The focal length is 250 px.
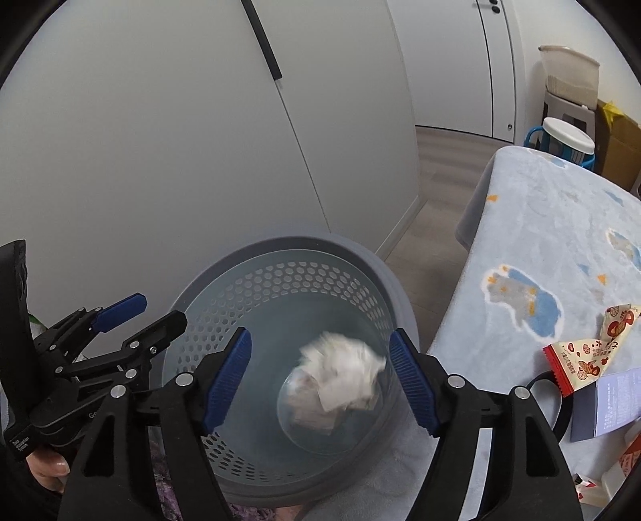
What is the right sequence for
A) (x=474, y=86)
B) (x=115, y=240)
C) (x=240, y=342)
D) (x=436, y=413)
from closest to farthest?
(x=436, y=413) → (x=240, y=342) → (x=115, y=240) → (x=474, y=86)

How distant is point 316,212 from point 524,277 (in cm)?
41.1

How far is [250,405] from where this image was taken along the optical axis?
0.338 m

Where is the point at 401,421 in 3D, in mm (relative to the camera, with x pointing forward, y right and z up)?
(124, 49, -93)

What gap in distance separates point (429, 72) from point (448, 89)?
0.169 metres

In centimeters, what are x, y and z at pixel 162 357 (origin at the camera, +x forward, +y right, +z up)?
(21.8, -17.5, -9.8)

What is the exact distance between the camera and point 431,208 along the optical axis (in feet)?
3.010

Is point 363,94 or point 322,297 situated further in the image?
point 363,94

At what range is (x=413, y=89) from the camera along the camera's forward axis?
1.295 m

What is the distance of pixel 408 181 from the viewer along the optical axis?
0.795m

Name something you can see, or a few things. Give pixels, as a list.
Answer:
- table (533, 224)
- blurry crumpled white paper wad (341, 372)

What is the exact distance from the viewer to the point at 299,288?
0.319m

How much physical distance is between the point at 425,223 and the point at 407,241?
0.405ft

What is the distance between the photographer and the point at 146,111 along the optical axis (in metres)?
0.202

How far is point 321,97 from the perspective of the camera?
395 mm

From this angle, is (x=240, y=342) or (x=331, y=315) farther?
(x=331, y=315)

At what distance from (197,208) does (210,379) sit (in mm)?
304

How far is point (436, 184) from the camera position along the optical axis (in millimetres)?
1012
